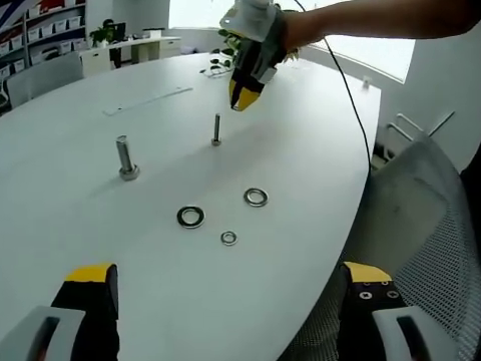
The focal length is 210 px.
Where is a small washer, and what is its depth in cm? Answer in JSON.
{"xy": [184, 210], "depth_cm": 26.8}
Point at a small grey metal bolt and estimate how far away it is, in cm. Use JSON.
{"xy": [128, 170], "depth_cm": 29.7}
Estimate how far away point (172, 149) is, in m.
0.370
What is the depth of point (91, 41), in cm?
218.0
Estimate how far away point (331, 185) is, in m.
0.330
